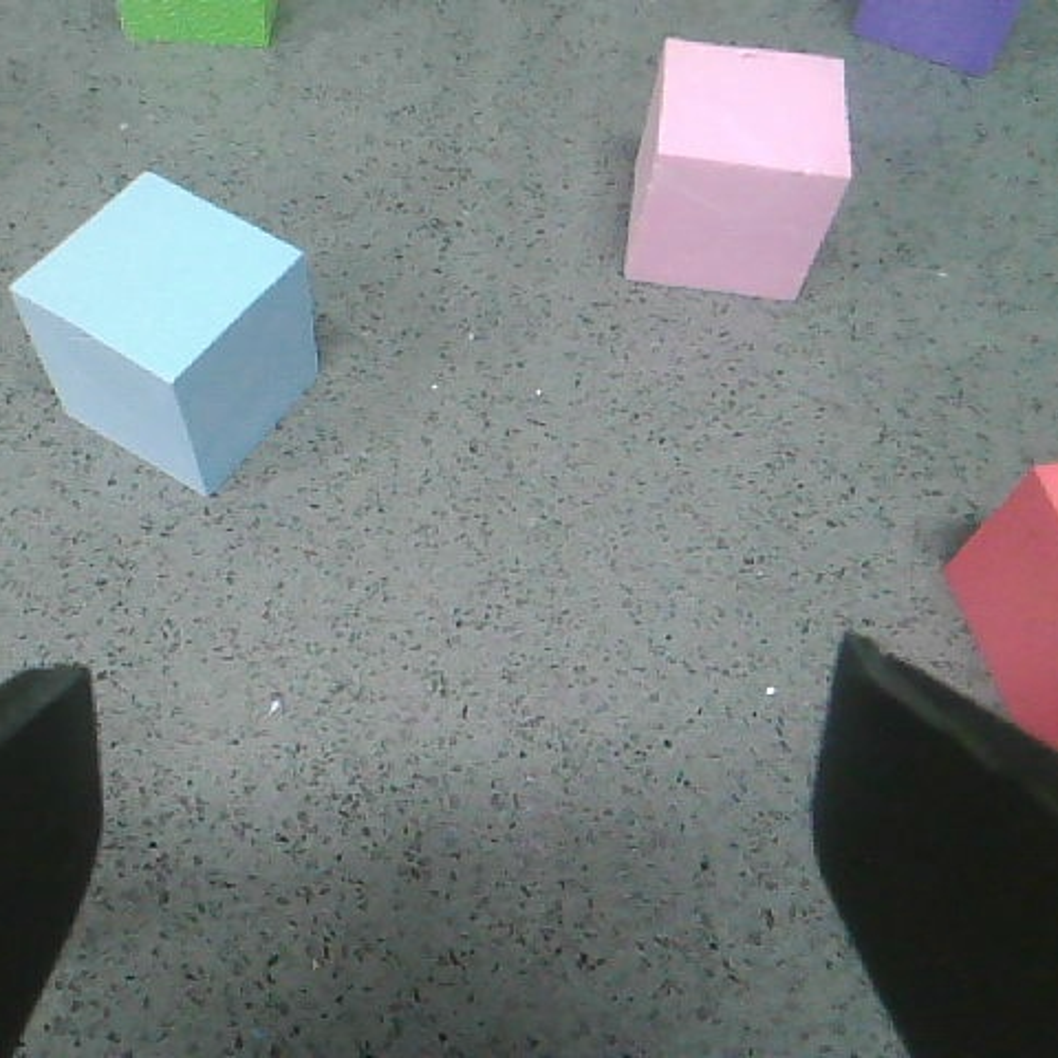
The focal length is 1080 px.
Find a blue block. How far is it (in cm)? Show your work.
Location: (170, 314)
Edge pixels: (71, 235), (281, 415)
Apparent size = √((281 − 71)² + (415 − 235)²) = 277 px
True size ≈ 8.2 cm
Depth = focal length × true size ÷ apparent size = 1080 × 8.2 ÷ 277 = 32.0 cm
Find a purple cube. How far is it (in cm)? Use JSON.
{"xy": [964, 34], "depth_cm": 45.6}
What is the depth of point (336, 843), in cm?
28.7
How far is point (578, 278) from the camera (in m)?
0.40
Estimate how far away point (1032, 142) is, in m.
0.44
